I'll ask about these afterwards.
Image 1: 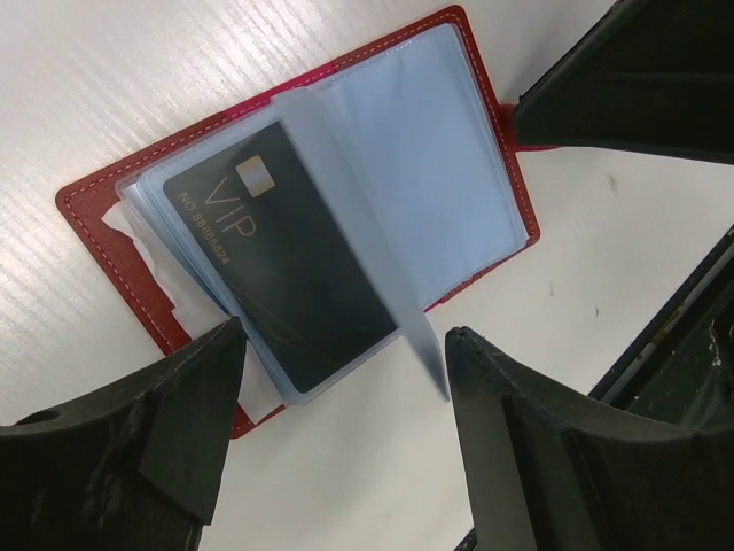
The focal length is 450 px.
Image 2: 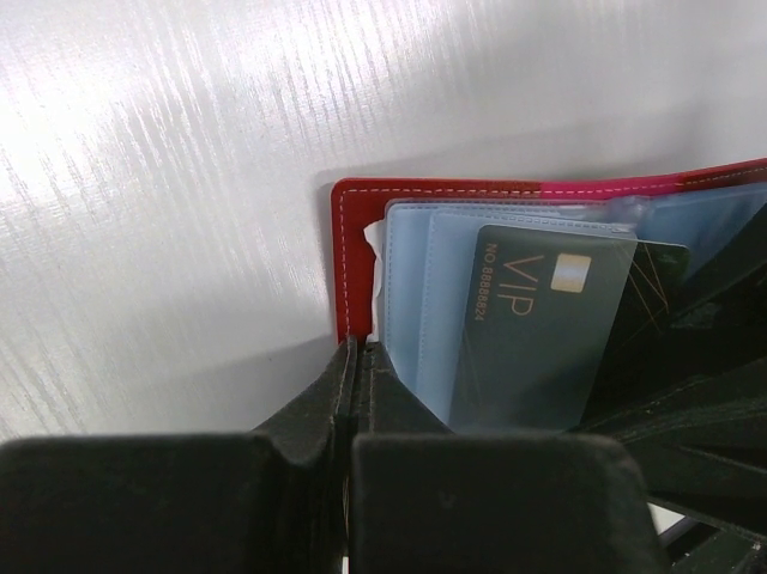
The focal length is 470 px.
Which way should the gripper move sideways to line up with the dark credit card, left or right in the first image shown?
left
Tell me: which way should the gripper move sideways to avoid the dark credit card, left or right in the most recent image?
left
